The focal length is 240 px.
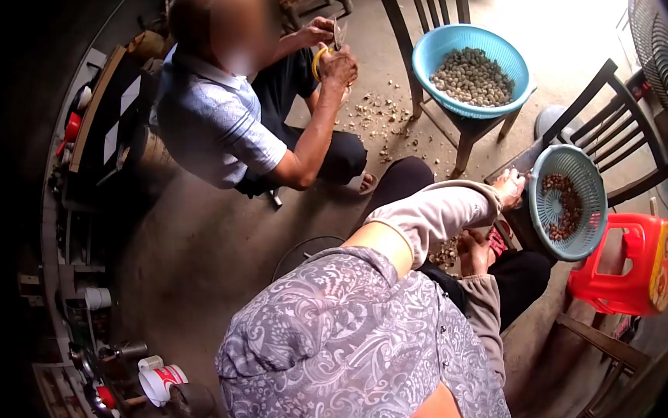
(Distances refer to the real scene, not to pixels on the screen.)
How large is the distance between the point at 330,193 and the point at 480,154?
0.65 m

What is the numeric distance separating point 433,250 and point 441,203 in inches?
23.71

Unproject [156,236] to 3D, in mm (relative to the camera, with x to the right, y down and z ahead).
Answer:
(-1268, 204, 1358)

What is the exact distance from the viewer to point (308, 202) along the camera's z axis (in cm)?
102.8

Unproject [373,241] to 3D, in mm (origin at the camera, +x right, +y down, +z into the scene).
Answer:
(47, 39, 280)

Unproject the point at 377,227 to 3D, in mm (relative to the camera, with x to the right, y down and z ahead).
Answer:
(53, 23, 291)

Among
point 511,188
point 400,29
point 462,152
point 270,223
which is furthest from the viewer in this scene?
point 270,223

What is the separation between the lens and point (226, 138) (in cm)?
42.8

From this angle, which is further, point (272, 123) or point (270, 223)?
point (270, 223)

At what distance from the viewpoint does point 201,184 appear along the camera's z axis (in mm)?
1211

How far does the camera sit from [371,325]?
170mm

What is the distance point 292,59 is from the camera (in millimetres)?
702

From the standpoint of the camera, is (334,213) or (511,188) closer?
(511,188)

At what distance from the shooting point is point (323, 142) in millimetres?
542

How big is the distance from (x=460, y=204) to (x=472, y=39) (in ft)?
1.89

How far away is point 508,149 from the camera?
2.559 ft

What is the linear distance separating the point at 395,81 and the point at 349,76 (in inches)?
23.39

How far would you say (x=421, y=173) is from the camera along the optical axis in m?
0.52

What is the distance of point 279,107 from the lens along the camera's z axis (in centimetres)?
75.6

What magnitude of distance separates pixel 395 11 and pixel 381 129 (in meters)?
0.56

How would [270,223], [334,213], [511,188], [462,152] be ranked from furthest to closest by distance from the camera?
[270,223] → [334,213] → [462,152] → [511,188]

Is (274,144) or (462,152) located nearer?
(274,144)

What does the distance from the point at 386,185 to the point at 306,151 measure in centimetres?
20.0
